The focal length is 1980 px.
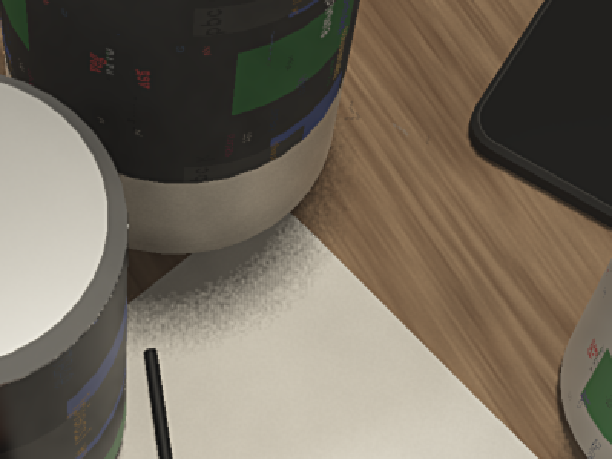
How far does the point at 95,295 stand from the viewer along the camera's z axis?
1.298 ft

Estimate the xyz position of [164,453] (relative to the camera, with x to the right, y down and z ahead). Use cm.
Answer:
(-3.5, 5.6, 49.2)

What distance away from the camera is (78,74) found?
45.1 cm

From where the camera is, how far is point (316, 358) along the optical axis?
51.1 centimetres

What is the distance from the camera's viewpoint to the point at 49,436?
42.6 centimetres

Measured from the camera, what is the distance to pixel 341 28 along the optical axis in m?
0.461

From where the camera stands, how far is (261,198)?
50.7 centimetres

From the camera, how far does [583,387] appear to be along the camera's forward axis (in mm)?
485

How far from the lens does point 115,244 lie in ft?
1.316

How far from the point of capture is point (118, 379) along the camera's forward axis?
45.0cm
